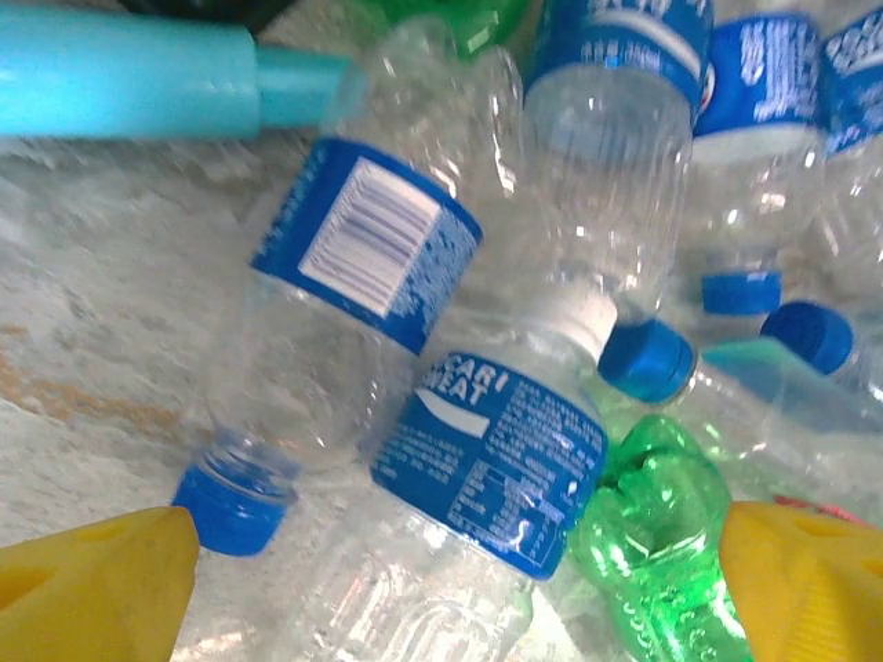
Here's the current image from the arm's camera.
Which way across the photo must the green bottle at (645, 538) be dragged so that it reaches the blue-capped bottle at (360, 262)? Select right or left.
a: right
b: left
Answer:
b
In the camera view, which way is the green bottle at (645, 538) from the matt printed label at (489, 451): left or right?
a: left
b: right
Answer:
b
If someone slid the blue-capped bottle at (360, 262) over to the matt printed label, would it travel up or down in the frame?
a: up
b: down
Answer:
b
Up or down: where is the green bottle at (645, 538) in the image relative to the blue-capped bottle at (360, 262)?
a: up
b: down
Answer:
b
